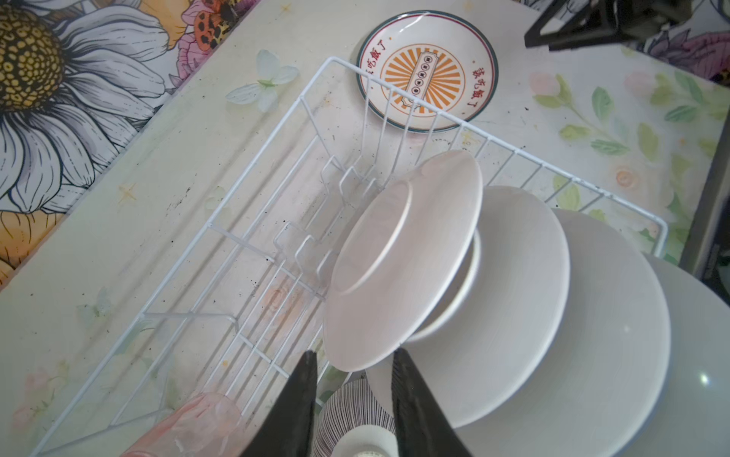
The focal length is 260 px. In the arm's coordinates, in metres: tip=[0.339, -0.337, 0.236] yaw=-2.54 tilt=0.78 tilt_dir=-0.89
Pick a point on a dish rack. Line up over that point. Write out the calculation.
Dish rack: pixel (300, 195)
Where the gripper would land: (362, 345)
Offset right in the picture ≈ -0.090 m
Offset up in the picture ≈ 0.157 m
Picture right, in the arm's axes = (cos(yaw), sin(yaw)) = (cos(-2.54), sin(-2.54)) = (-0.824, -0.566)
Picture up, in the arm's axes = (-sin(yaw), cos(yaw)) = (0.566, -0.824)
Move = offset right × picture right + offset up × picture up = -0.090 × (-0.824, -0.566) + 0.157 × (0.566, -0.824) = (0.163, -0.078) m
Goal = tip + move = (0.339, -0.337) + (0.163, -0.078) = (0.502, -0.415) m
Distance to move = √(0.163² + (-0.078)²) = 0.181 m
Lined up before the move (within 0.02 m)? 0.181 ≥ 0.02, so no
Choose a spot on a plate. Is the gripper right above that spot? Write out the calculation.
Plate: pixel (424, 51)
Where the gripper would land: (362, 345)
Offset right in the picture ≈ 0.096 m
Offset up in the picture ≈ 0.367 m
Picture right, in the arm's axes = (cos(yaw), sin(yaw)) = (cos(-2.54), sin(-2.54)) = (-0.824, -0.566)
Picture up, in the arm's axes = (-sin(yaw), cos(yaw)) = (0.566, -0.824)
Move = offset right × picture right + offset up × picture up = 0.096 × (-0.824, -0.566) + 0.367 × (0.566, -0.824) = (0.129, -0.357) m
Goal = tip + move = (0.339, -0.337) + (0.129, -0.357) = (0.468, -0.694) m
Distance to move = √(0.129² + (-0.357)²) = 0.380 m
Lined up (within 0.02 m)? 0.380 ≥ 0.02, so no
